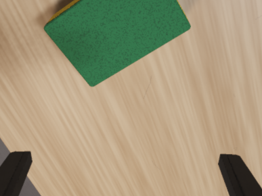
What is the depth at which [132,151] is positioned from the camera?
36.2 cm

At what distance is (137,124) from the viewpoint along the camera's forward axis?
0.34 metres

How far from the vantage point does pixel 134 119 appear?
0.34 metres

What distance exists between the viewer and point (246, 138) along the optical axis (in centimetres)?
35.1

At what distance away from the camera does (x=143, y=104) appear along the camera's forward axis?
0.33m

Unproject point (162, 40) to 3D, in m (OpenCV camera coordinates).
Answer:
(0.025, -0.047, 0.261)

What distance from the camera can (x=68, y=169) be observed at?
377mm

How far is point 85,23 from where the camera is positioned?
25.4cm

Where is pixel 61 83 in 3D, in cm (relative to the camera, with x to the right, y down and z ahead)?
(-7.0, -1.4, 31.9)

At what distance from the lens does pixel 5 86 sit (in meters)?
0.32

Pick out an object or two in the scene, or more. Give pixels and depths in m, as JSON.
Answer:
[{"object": "sponge", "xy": [118, 20], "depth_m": 0.253}]
